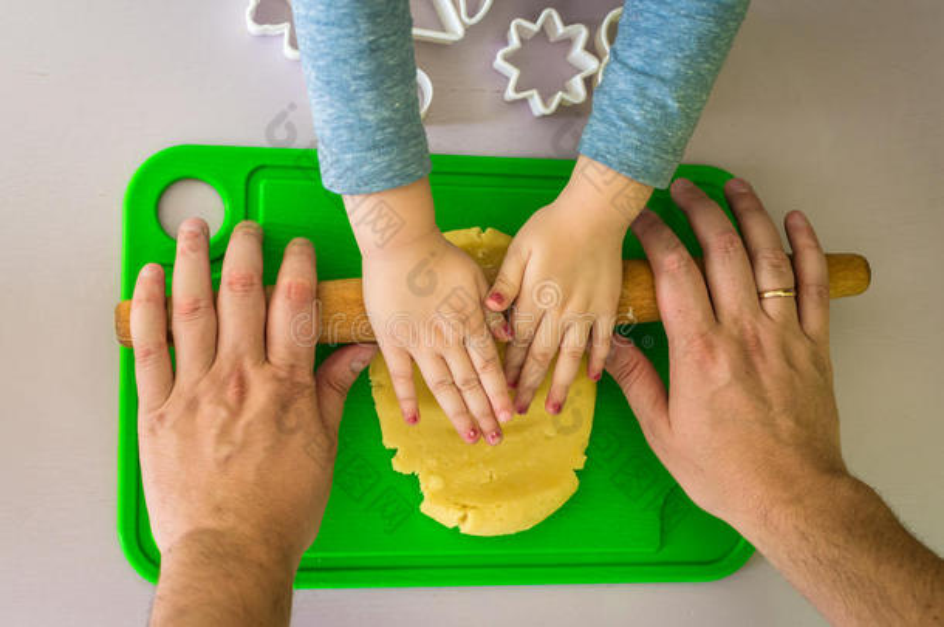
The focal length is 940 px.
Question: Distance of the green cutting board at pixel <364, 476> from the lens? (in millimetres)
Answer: The depth is 532 mm.

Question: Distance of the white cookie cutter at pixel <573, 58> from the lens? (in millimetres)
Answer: The depth is 565 mm.

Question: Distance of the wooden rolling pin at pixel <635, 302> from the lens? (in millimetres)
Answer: The depth is 513 mm.

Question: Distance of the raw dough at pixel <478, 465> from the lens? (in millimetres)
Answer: The depth is 534 mm.

